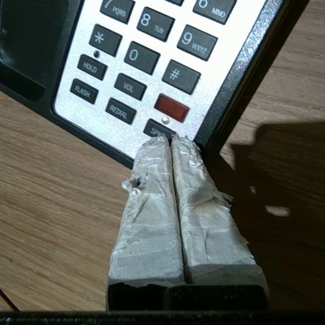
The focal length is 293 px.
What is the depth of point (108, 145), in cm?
14.2
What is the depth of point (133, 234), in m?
0.080
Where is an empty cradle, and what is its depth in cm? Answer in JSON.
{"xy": [21, 45], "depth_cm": 16.0}
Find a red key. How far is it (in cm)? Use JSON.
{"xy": [171, 107], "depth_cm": 12.6}
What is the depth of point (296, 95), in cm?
13.7
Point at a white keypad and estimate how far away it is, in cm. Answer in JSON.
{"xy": [143, 58], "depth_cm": 12.6}
